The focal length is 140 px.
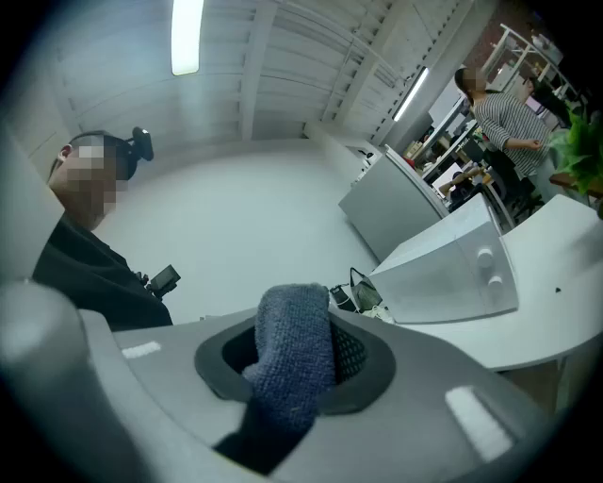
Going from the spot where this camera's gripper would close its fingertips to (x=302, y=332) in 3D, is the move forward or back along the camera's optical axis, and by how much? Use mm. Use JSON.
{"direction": "back", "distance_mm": 44}

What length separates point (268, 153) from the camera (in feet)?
4.388

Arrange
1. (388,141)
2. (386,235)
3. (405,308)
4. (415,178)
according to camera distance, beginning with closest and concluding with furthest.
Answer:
(405,308) → (415,178) → (386,235) → (388,141)

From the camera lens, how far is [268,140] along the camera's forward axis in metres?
1.483

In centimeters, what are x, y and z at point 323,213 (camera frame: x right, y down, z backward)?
(18.0, -19.4, -111.6)

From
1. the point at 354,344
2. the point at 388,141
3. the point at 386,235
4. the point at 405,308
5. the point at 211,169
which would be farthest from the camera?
the point at 388,141

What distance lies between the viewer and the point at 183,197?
87.4cm

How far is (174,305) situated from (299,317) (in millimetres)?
912

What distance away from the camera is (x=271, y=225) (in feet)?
3.132

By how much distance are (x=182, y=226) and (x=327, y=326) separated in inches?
42.42

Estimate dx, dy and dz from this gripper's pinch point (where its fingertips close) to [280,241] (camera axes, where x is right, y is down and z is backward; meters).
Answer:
(-0.127, -0.028, -0.807)

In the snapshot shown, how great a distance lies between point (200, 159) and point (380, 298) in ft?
6.005

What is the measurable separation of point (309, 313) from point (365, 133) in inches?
123.00

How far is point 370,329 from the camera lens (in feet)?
0.215

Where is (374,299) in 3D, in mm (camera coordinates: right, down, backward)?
(429, 359, -741)

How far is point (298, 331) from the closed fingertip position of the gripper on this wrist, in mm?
46

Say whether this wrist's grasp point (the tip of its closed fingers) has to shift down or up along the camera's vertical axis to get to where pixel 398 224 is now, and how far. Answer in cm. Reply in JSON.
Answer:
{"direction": "up", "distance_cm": 13.7}

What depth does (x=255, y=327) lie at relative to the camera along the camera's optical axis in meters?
0.067

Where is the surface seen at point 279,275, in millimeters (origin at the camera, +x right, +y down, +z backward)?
(-127, 222, -812)

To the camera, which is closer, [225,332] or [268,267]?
[225,332]

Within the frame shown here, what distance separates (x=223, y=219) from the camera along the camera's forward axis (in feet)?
2.913

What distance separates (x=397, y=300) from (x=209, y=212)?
1145 mm

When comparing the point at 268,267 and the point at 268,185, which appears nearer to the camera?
the point at 268,267

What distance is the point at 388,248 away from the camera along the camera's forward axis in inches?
33.09

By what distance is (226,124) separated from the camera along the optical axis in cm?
118.2

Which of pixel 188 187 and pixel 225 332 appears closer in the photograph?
pixel 225 332

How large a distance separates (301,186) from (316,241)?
1.780ft
